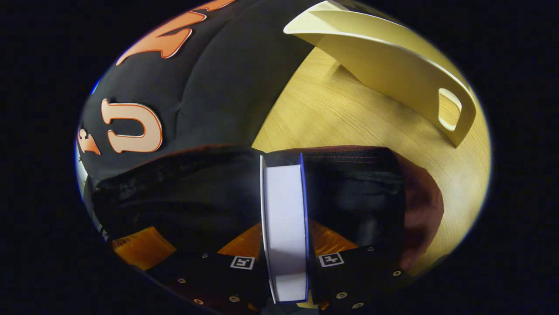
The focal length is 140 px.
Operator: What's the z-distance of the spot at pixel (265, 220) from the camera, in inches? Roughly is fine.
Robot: Approx. 4 inches
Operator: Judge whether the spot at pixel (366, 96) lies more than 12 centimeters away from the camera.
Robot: Yes
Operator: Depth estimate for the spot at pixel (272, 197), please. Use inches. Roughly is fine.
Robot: Approx. 5 inches
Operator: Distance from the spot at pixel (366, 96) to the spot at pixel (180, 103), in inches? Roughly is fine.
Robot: Approx. 18 inches
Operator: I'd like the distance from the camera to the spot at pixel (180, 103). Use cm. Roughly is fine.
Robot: Approx. 30 centimeters
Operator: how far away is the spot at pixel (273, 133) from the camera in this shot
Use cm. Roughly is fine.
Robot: Approx. 44 centimeters
